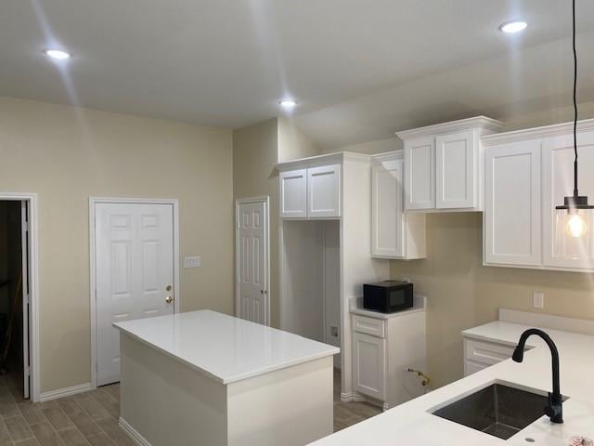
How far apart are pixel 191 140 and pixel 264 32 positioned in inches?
105

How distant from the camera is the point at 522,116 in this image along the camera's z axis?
11.8ft

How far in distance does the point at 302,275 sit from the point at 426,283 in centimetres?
141

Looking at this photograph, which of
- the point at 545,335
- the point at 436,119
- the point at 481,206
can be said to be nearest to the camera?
the point at 545,335

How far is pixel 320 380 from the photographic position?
9.18 ft

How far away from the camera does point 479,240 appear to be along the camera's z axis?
3857 millimetres

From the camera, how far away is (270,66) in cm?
343

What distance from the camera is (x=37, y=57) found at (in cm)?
322

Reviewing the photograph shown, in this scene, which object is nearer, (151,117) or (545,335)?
(545,335)

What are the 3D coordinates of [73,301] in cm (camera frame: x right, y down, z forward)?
(-220, 77, 448)

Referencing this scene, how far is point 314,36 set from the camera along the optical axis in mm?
2895

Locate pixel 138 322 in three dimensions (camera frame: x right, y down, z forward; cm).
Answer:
(-125, 79, 358)

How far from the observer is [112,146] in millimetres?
4750

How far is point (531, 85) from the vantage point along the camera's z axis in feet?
11.0

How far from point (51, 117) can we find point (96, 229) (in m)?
1.16

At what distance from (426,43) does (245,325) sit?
2362mm

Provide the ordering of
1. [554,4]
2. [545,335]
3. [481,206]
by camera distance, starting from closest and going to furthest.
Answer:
[545,335], [554,4], [481,206]

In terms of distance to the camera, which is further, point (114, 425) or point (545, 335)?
point (114, 425)

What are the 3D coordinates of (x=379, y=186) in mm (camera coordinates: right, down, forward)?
(771, -344, 4262)

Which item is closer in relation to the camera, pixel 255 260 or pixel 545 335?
pixel 545 335

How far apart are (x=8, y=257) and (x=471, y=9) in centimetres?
623

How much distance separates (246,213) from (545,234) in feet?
10.8

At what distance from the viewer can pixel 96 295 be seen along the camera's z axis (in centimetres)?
462
